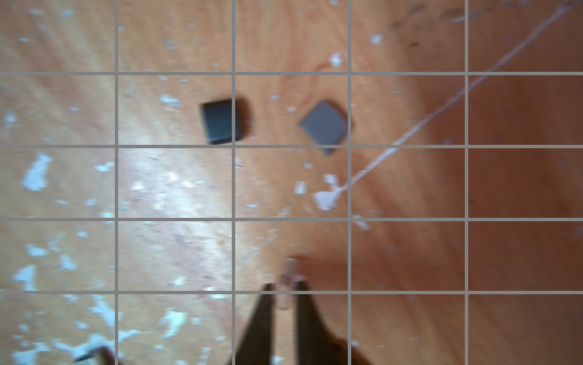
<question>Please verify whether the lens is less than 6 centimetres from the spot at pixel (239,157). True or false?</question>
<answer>false</answer>
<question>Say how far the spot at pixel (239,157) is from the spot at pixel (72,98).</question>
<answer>7.9 centimetres</answer>
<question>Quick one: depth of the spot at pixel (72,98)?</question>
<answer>9.3 centimetres</answer>
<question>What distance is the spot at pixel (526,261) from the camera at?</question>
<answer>10.8 centimetres</answer>
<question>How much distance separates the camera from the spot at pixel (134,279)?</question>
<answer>11.0 centimetres</answer>
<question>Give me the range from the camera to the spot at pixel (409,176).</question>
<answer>10.0 centimetres</answer>
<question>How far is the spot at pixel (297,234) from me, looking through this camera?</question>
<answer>10.5 centimetres</answer>
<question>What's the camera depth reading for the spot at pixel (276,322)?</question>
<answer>11.5 centimetres</answer>
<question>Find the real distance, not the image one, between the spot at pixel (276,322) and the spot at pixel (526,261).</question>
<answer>13.8 centimetres</answer>
